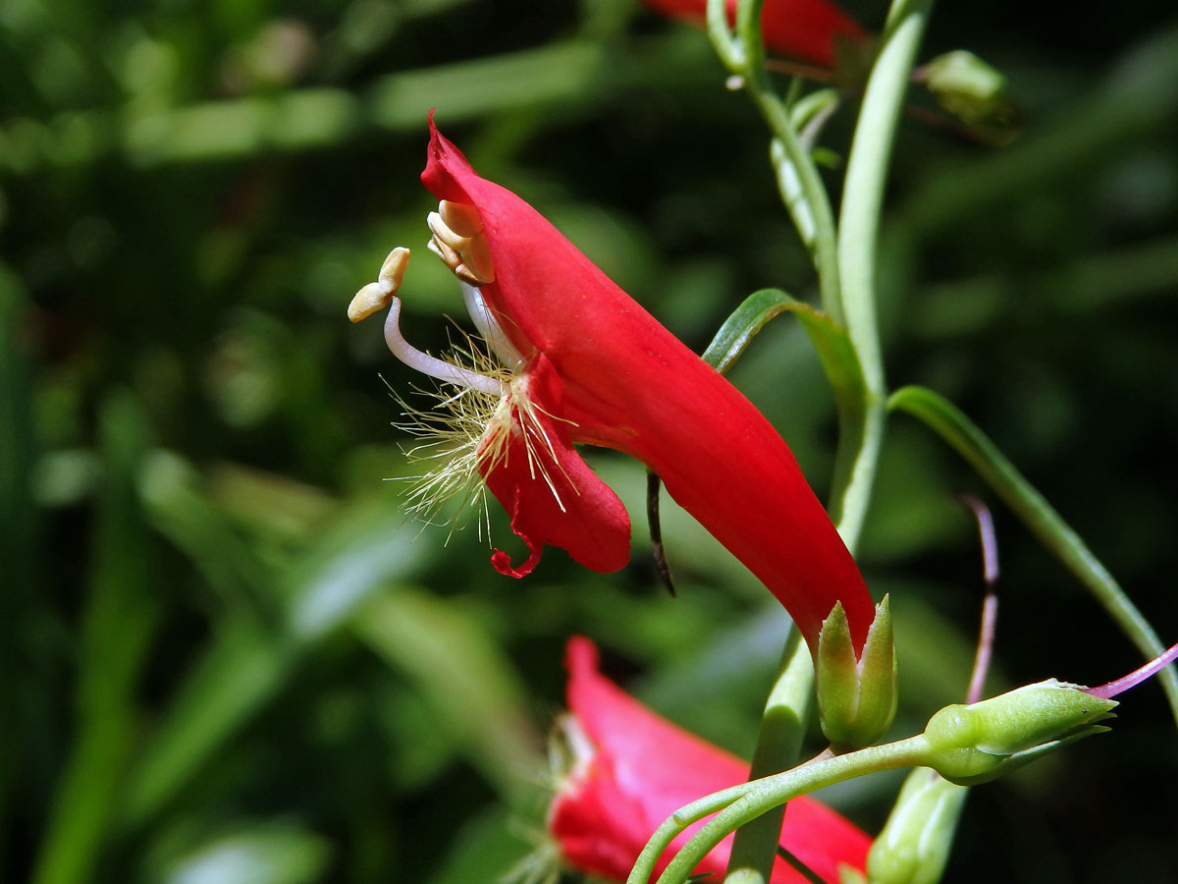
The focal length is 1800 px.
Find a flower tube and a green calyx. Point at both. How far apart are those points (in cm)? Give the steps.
Flower tube: pixel (608, 406), depth ≈ 7.7 cm
Green calyx: pixel (1009, 729), depth ≈ 7.1 cm
Difference in the image plane ≈ 2.0 cm
Depth difference = 7.7 - 7.1 = 0.6 cm
Straight-line distance = √(difference in the image plane² + depth difference²) = √(2.0² + 0.6²) = 2.1 cm
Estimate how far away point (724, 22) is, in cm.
8.7
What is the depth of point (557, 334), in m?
0.075
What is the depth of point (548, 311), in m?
0.075
